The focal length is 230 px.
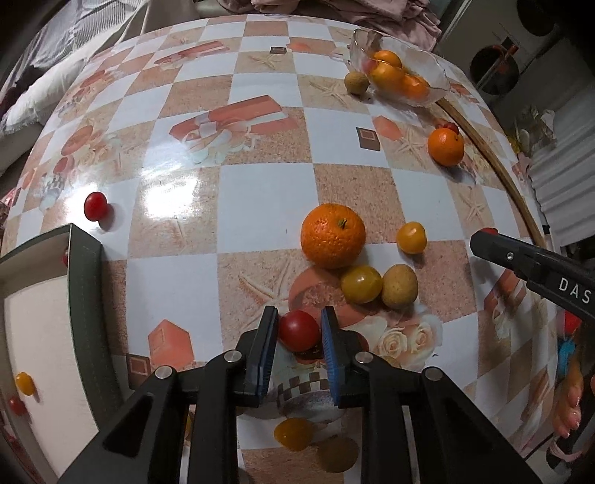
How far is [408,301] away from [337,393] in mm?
79

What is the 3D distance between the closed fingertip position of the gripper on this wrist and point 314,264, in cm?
3.1

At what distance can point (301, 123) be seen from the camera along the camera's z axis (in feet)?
0.543

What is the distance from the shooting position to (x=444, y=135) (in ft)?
0.518

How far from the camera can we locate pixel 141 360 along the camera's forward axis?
0.349 ft

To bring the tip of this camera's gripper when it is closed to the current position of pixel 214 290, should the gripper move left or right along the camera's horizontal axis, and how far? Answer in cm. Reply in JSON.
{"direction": "left", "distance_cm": 4.9}

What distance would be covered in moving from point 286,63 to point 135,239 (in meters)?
0.232

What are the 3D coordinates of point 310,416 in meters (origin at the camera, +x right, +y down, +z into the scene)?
(0.007, 0.099, 0.115)

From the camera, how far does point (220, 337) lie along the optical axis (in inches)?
4.71

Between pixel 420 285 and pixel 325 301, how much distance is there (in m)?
0.071

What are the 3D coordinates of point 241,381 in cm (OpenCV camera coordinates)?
(-1.9, 4.3, 6.7)

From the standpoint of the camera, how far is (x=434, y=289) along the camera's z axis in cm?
14.7

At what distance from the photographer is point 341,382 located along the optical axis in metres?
0.067

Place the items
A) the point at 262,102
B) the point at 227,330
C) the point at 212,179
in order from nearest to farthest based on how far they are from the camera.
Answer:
the point at 227,330, the point at 212,179, the point at 262,102

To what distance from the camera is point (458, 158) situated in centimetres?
16.1

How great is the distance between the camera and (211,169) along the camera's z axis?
5.67 inches

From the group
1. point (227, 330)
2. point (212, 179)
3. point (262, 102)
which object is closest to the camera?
point (227, 330)

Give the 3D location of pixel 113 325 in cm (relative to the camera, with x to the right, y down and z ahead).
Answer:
(-12.2, 4.6, 10.8)

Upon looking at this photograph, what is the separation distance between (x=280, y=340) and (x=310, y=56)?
298 millimetres

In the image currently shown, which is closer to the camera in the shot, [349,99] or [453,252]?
[453,252]

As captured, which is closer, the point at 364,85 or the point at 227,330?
the point at 227,330

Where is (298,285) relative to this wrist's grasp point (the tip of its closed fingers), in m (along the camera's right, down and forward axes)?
(-0.001, -0.017, 0.003)

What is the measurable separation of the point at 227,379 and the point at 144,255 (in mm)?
104

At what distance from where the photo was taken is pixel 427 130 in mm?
194

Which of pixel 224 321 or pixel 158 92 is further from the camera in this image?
pixel 158 92

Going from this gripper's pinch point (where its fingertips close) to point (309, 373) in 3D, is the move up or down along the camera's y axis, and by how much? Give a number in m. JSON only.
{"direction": "down", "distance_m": 0.035}

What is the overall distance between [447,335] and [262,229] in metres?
0.154
